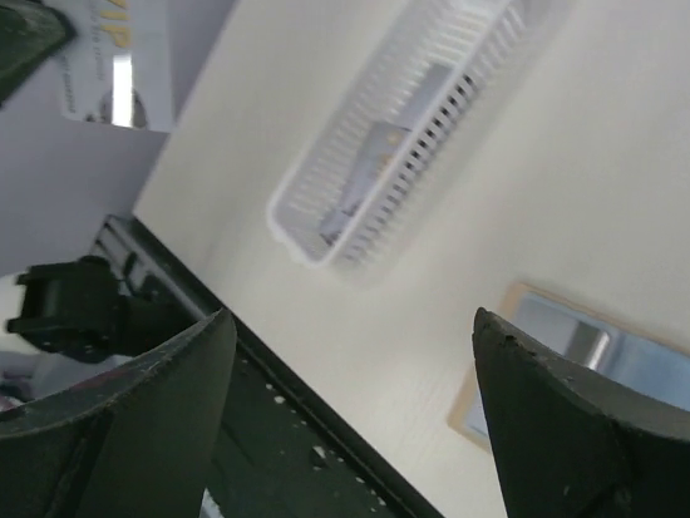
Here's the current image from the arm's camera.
- Quick one: the point at x=458, y=459 nearer the lens than the point at x=666, y=233?
A: Yes
B: No
- B
- Does the gap between the lens and the point at x=60, y=502 exceed 0.084m?
A: No
B: Yes
- A
- Find the distance between the point at x=571, y=290 and the camera.
A: 0.43m
B: 0.29m
- B
- how far apart the point at x=666, y=233 and the point at x=546, y=276
A: 0.05m
B: 0.07m
- B
- Which is further off, the point at x=516, y=119 or the point at x=546, y=276?
A: the point at x=516, y=119
B: the point at x=546, y=276
- A
- What's the depth to the point at x=132, y=475?
A: 0.05m
B: 0.08m
- B
- how far is the point at x=571, y=290 from the point at x=60, y=502 in real life
A: 0.28m
B: 0.16m
- A
